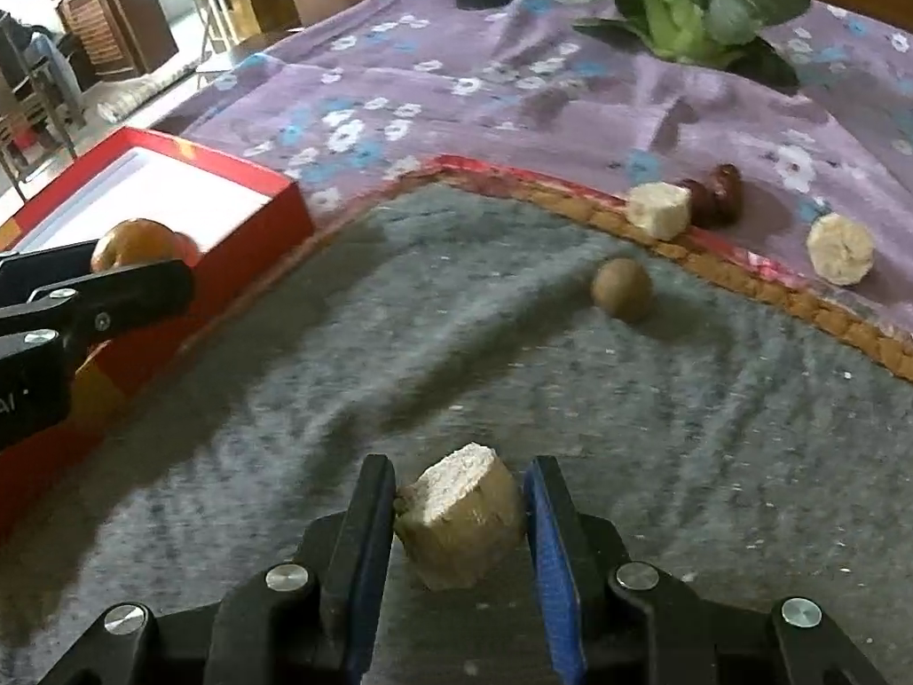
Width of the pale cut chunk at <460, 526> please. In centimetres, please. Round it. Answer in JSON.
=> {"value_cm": 3}
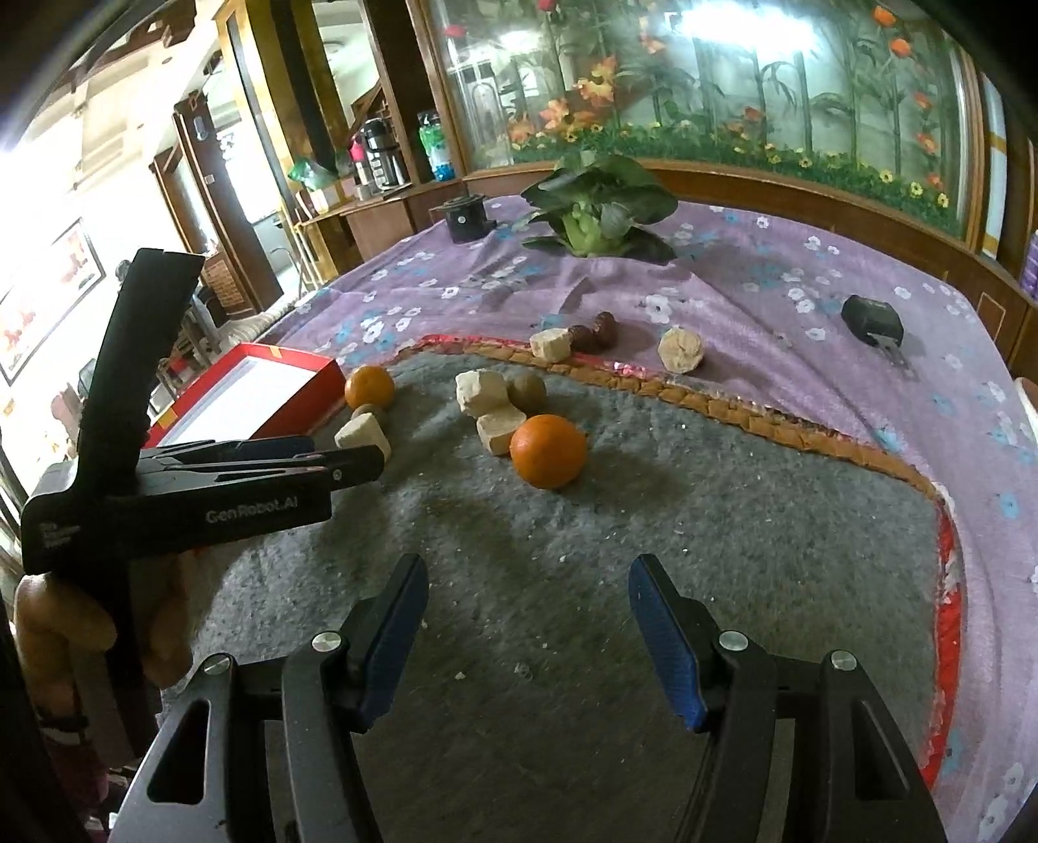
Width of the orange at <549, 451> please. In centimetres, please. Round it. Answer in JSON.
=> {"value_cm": 3}
